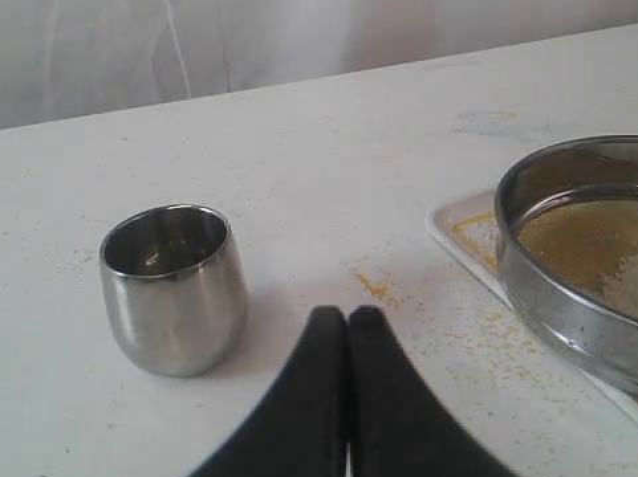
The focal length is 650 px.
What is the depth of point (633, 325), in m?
0.298
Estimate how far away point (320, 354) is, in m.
0.096
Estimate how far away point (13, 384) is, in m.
0.360
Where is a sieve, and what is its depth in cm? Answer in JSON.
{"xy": [629, 252], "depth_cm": 42.4}
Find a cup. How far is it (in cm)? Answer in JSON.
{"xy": [175, 296], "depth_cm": 32.2}
